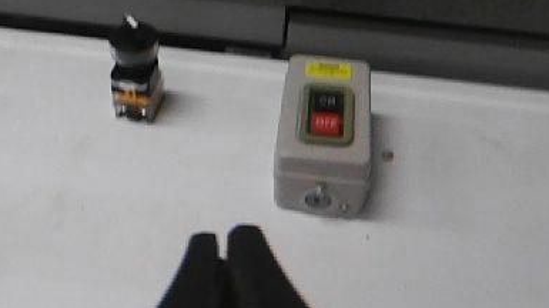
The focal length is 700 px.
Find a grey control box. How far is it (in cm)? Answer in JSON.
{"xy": [324, 151], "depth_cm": 42.3}
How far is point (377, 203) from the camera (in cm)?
45.7
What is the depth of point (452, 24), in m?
0.530
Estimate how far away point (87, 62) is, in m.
0.567
